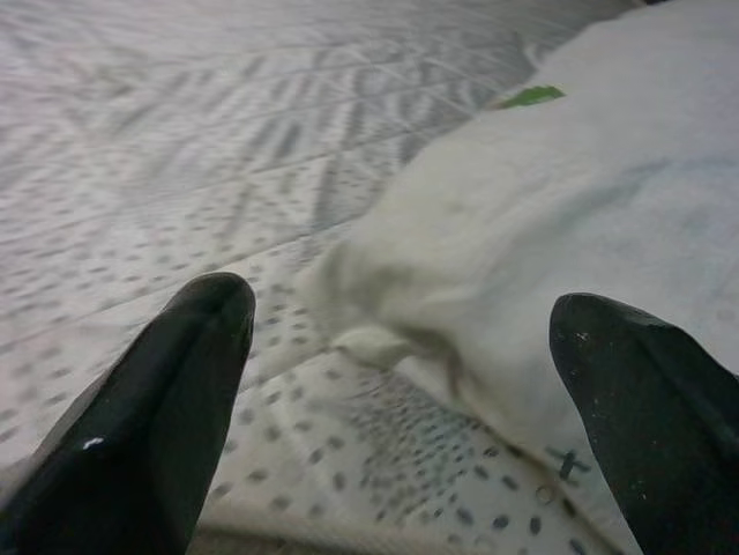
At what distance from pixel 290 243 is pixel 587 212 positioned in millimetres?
222

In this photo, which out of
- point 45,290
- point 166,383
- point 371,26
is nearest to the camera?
point 166,383

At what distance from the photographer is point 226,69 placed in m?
0.600

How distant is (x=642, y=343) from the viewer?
7.3cm

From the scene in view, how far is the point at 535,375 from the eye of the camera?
191 millimetres

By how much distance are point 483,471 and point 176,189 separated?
1.063ft

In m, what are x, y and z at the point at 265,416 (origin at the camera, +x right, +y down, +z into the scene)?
(-0.058, 0.074, 0.253)

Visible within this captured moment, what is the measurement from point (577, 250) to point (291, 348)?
17.2 cm

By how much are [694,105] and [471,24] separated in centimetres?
74.9

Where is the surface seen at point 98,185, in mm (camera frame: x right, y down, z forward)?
(-230, -79, 394)

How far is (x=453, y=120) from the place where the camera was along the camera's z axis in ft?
1.805

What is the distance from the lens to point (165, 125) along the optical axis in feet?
1.574

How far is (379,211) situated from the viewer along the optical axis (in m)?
0.263

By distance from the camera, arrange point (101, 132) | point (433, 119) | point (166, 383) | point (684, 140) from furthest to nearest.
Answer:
point (433, 119), point (101, 132), point (684, 140), point (166, 383)

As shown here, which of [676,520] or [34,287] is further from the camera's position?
[34,287]

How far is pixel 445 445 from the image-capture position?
0.823ft

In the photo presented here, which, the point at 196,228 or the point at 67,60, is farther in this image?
the point at 67,60

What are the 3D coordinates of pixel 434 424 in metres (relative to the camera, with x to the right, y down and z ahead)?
(0.034, 0.080, 0.259)

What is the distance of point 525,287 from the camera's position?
19.6 cm

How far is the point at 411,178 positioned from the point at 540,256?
95 millimetres

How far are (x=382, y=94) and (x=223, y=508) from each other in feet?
1.662

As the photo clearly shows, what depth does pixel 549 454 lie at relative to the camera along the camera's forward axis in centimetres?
19.9

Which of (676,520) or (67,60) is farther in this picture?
(67,60)
